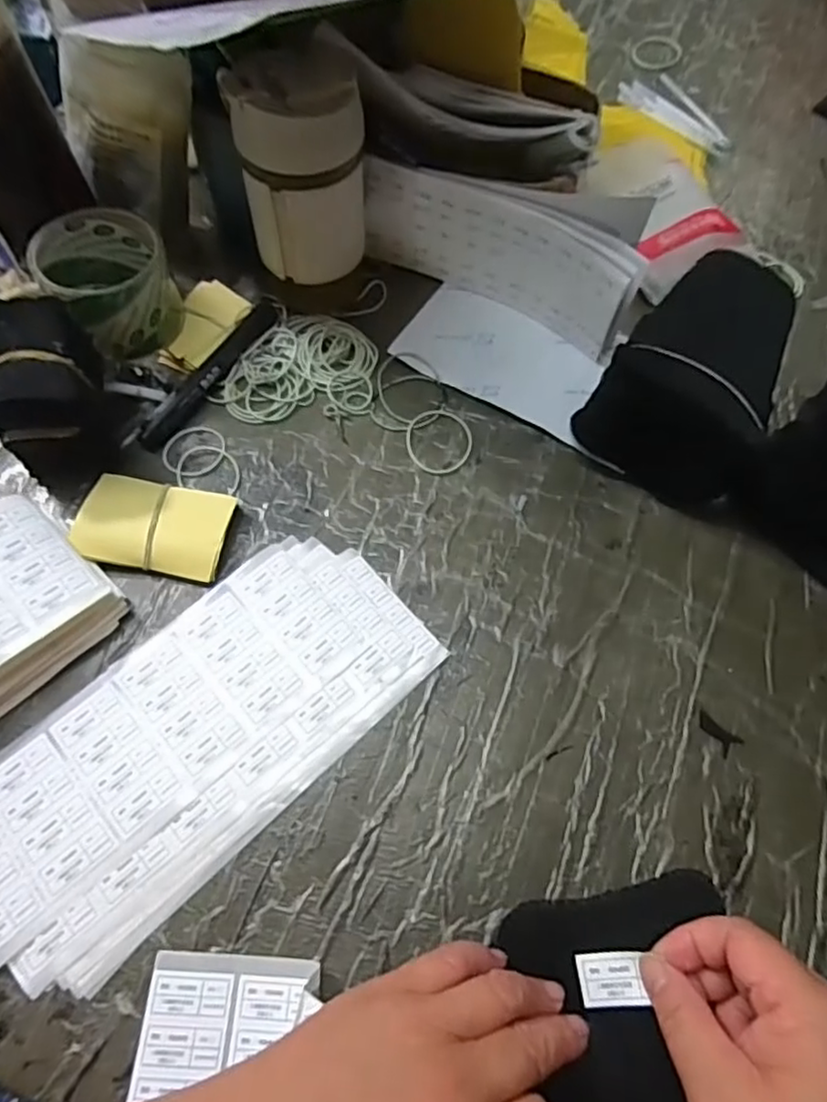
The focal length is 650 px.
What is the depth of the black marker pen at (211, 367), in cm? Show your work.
Edge pixels: (275, 304), (142, 446)
Physical span across the line of sight ≈ 14.3 cm
Span in the image = √((275 - 142)² + (446 - 304)²) = 195 px
Distance = focal length × physical span / span in the image = 650 × 14.3 / 195 = 47.7 cm
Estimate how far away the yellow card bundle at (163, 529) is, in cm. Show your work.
Edge pixels: (77, 512), (225, 541)
Physical span across the line of sight ≈ 9.8 cm
Span in the image = √((225 - 77)² + (541 - 512)²) = 151 px
Distance = focal length × physical span / span in the image = 650 × 9.8 / 151 = 42.2 cm
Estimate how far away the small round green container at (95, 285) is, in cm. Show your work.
Edge pixels: (54, 219), (169, 345)
Physical span across the line of sight ≈ 12.2 cm
Span in the image = √((169 - 54)² + (345 - 219)²) = 171 px
Distance = focal length × physical span / span in the image = 650 × 12.2 / 171 = 46.4 cm
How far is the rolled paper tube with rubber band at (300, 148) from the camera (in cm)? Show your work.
Edge pixels: (281, 45), (339, 280)
Physical span across the line of sight ≈ 16.5 cm
Span in the image = √((339 - 281)² + (280 - 45)²) = 242 px
Distance = focal length × physical span / span in the image = 650 × 16.5 / 242 = 44.3 cm
